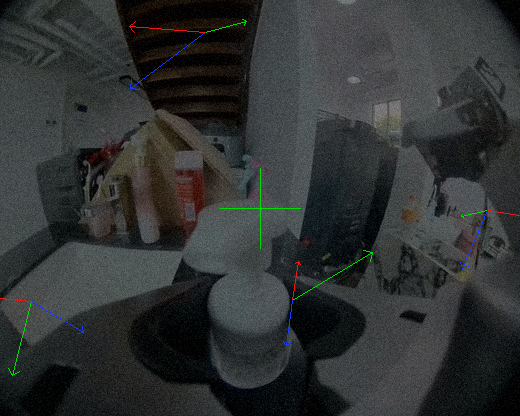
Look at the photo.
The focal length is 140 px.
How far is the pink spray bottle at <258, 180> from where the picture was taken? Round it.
33 cm
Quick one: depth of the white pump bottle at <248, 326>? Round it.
6 cm
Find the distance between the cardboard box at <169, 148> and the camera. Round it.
28 cm
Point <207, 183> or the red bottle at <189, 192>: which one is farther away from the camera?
Point <207, 183>
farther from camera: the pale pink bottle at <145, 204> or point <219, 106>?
Point <219, 106>
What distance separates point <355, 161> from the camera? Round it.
75 cm
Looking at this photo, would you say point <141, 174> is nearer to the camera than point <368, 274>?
Yep
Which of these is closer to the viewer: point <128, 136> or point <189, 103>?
Point <128, 136>
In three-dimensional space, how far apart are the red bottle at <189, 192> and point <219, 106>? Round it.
220 cm
